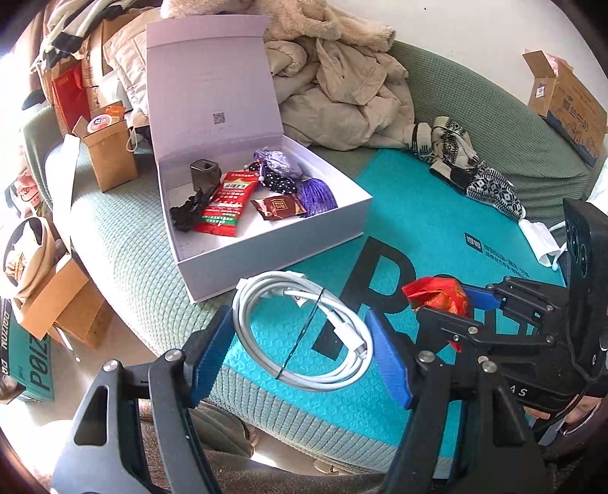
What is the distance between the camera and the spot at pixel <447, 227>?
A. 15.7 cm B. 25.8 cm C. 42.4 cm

C.

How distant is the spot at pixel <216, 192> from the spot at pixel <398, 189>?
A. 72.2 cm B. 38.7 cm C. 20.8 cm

B.

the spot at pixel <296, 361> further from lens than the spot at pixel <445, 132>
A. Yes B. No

B.

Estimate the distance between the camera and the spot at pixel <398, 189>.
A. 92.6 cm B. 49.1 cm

B.

